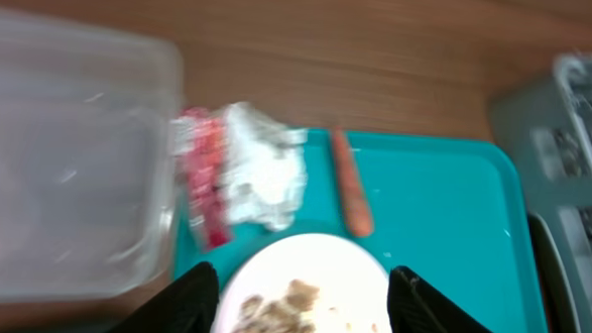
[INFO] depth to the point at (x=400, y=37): 44.4 cm
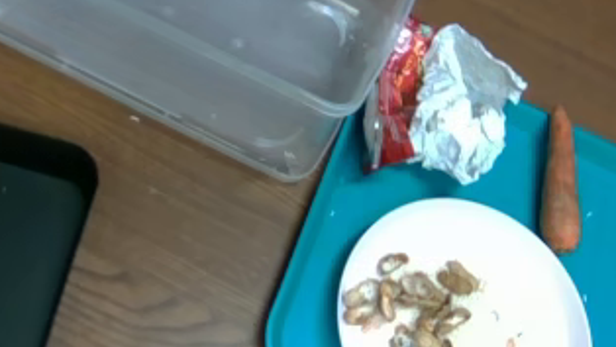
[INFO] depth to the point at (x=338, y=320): 43.1 cm
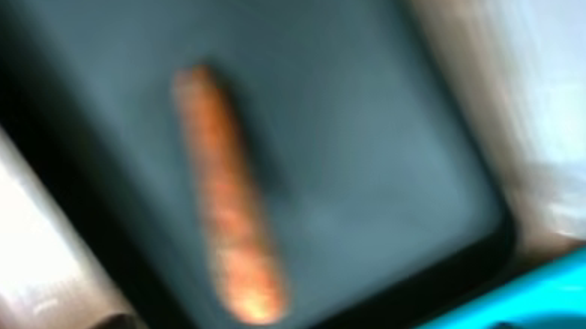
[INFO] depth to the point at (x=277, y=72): 23.7 cm
